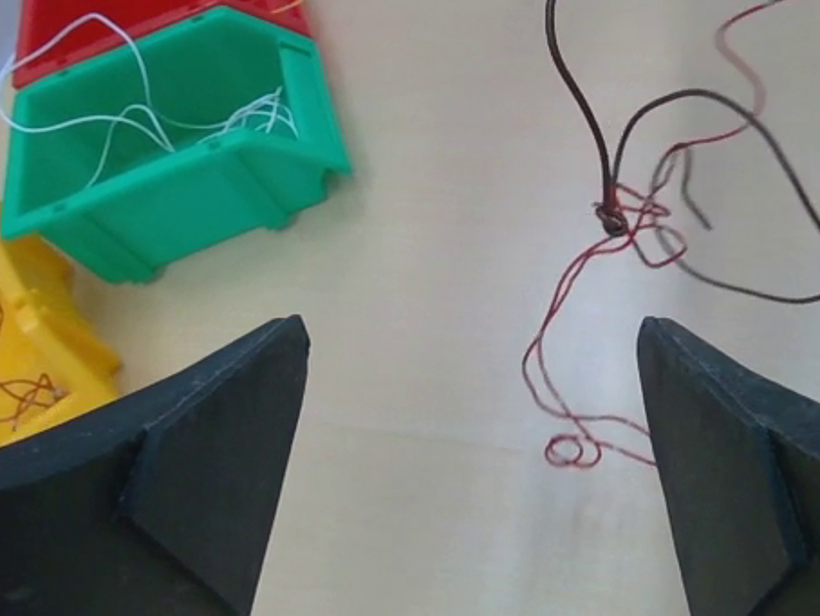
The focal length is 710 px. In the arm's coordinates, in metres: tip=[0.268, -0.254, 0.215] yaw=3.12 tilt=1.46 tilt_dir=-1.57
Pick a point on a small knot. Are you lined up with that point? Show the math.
Small knot: at (615, 215)
Where the gripper would land if lowered straight down: (587, 527)
Error right in the picture ~ 0.026 m
Error up in the picture ~ 0.163 m
Picture right, in the arm's axes = (cos(yaw), sin(yaw)) = (cos(3.12), sin(3.12)) = (-1.000, 0.022)
Picture up, in the arm's axes = (-sin(yaw), cos(yaw)) = (-0.022, -1.000)
Move = error right * picture right + error up * picture up = 0.026 * (-1.000, 0.022) + 0.163 * (-0.022, -1.000) = (-0.030, -0.162) m
Goal = tip + move = (0.268, -0.254) + (-0.030, -0.162) = (0.238, -0.416) m
Length of the move = sqrt((-0.030)**2 + (-0.162)**2) = 0.165 m
Lined up (within 0.02 m)? 0.165 >= 0.02, so no
